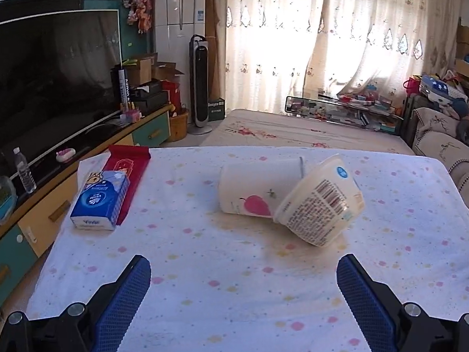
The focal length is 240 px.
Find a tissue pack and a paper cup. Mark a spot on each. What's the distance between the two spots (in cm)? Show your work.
Tissue pack: pixel (97, 209), depth: about 22.5 cm
Paper cup: pixel (253, 189), depth: about 23.0 cm
Offset in the image plane: about 16.5 cm
Depth offset = 23.0 - 22.5 = 0.5 cm
Distance = sqrt(offset in the image plane^2 + depth offset^2) = sqrt(16.5^2 + 0.5^2) = 16.5 cm
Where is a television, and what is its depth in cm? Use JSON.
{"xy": [68, 52], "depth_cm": 105.1}
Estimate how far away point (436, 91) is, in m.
1.556
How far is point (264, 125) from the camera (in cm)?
206.7
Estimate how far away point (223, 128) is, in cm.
198.8
